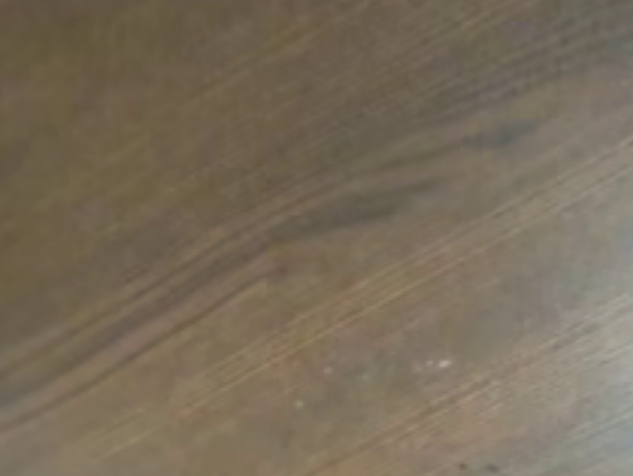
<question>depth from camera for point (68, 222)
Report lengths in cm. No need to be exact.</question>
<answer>It's about 36 cm away.</answer>
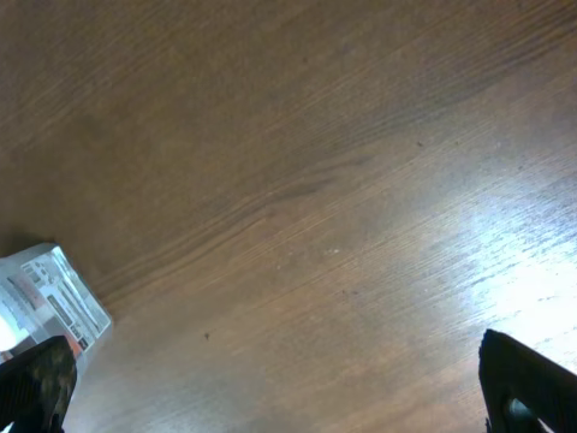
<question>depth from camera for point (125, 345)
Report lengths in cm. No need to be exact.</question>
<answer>It's about 40 cm away.</answer>
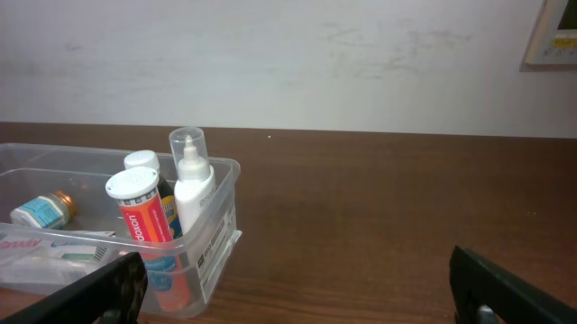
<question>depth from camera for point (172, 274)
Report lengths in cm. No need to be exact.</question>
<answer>It's about 23 cm away.</answer>
